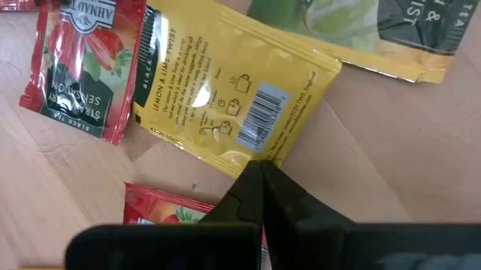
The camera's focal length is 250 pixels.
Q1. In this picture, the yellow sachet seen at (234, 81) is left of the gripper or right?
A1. Left, I think.

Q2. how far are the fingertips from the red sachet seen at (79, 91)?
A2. Distance is 90mm.

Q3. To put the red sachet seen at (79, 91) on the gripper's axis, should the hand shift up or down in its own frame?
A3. The gripper should go up.

